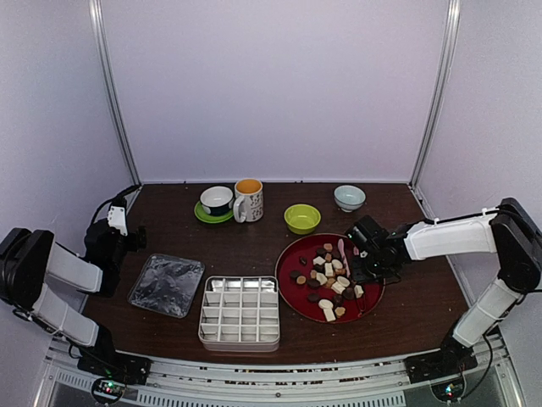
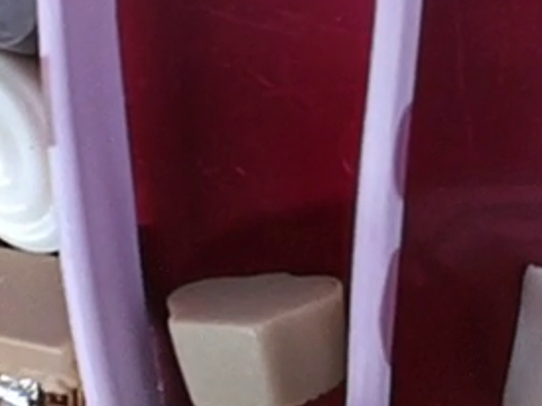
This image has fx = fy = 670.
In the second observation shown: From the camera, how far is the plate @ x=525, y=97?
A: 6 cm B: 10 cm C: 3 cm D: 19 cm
B: 10 cm
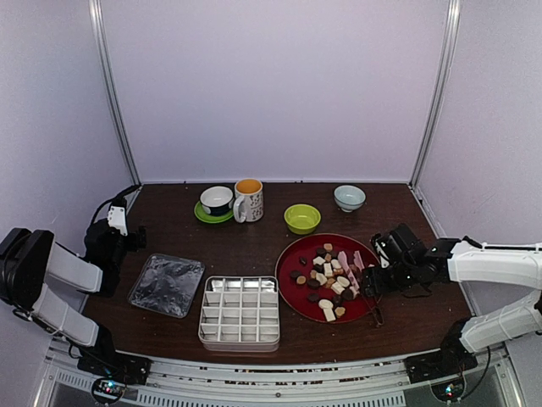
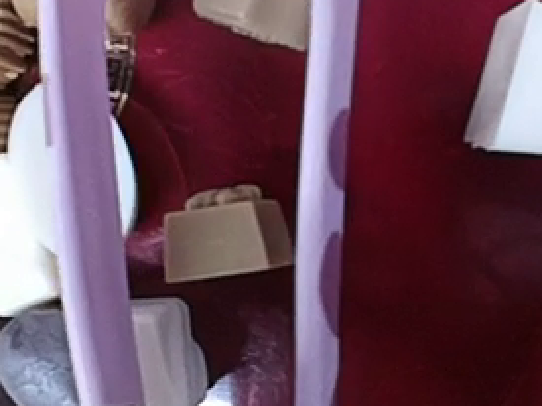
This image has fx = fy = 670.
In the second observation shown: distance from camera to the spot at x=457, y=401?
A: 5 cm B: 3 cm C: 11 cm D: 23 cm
C: 11 cm
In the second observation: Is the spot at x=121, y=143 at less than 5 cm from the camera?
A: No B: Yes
A: No
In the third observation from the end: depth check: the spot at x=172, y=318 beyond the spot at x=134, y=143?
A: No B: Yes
A: No
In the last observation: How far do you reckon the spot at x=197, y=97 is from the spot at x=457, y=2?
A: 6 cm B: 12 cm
A: 6 cm
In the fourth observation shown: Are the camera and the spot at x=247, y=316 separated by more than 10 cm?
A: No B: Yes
B: Yes
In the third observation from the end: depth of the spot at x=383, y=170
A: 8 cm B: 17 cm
A: 8 cm
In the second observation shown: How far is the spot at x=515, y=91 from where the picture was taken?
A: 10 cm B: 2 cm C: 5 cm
A: 10 cm
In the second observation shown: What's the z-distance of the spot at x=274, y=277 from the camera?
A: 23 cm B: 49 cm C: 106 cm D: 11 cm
D: 11 cm
